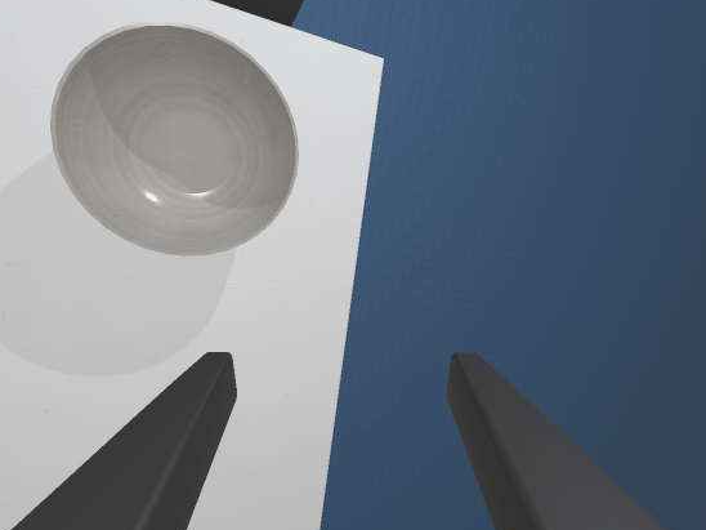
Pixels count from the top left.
From where this photo was taken, how far away is the bowl at (x=174, y=138)?
[1] 0.65 metres
[2] 0.36 metres
[2] 0.36 metres

In terms of distance from the camera, does the spot at pixel (x=394, y=481) exceed the spot at pixel (x=260, y=53)?
[1] Yes
[2] No
[1] Yes

The spot at pixel (x=573, y=13) closer than 4 metres to the lens?
[1] No
[2] Yes
[2] Yes

I want to know how far the spot at pixel (x=416, y=302) is from the camera.
[1] 1.41 metres
[2] 0.97 metres
[1] 1.41 metres

camera to the spot at pixel (x=575, y=315) distance pls
[1] 1.78 metres
[2] 1.14 metres
[3] 0.47 metres
[4] 0.73 metres
[1] 1.78 metres

